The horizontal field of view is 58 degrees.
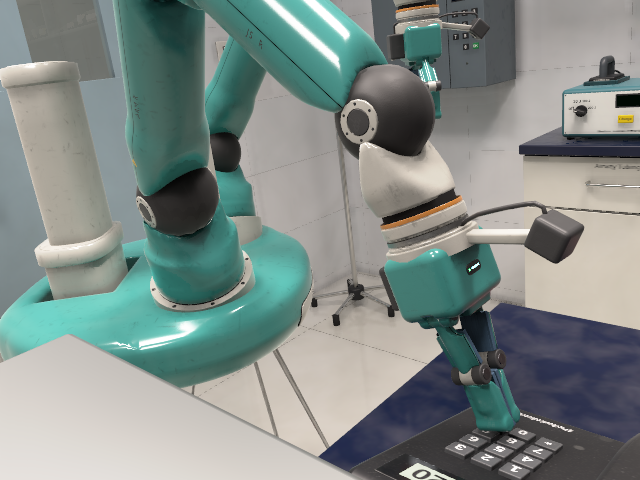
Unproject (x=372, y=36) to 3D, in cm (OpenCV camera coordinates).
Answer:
(25.0, -96.7, 272.4)

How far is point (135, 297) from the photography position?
35.29 inches

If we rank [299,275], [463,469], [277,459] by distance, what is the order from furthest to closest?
[299,275], [463,469], [277,459]

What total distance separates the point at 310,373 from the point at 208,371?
1.511 m

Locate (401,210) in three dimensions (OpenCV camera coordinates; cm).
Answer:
(5.6, -2.0, 39.4)

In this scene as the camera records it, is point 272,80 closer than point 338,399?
No

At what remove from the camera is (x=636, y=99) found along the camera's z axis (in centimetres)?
157.5

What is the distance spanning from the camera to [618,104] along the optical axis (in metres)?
1.608

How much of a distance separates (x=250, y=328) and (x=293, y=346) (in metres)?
1.718

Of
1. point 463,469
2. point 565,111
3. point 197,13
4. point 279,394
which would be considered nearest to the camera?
point 463,469

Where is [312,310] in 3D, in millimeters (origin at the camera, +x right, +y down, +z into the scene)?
(-37, 349, 2834)

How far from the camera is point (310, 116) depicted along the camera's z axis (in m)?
2.856

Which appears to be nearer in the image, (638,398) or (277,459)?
(277,459)

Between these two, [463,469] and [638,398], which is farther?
[638,398]

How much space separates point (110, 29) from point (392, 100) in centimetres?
196.5

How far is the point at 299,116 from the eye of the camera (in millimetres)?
2800

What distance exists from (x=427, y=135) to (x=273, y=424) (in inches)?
27.62

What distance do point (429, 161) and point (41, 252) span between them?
2.407 ft

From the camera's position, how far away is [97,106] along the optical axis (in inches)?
80.66

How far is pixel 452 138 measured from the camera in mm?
2606

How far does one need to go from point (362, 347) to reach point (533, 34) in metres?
1.426

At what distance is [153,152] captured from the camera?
66.8 centimetres

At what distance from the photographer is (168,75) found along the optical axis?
23.15 inches
